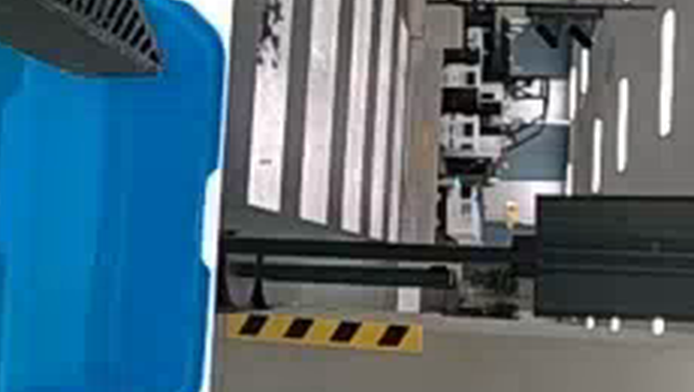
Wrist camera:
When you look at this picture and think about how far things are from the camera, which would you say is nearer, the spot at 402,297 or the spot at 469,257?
The spot at 469,257, it seems.

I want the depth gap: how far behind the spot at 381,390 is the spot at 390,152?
Around 3.64 m deeper.

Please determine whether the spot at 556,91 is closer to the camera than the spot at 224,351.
no

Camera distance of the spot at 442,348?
About 2.43 m.

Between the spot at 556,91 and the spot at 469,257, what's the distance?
Estimated: 6.47 m.

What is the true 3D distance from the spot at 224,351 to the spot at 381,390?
They're about 0.65 m apart.

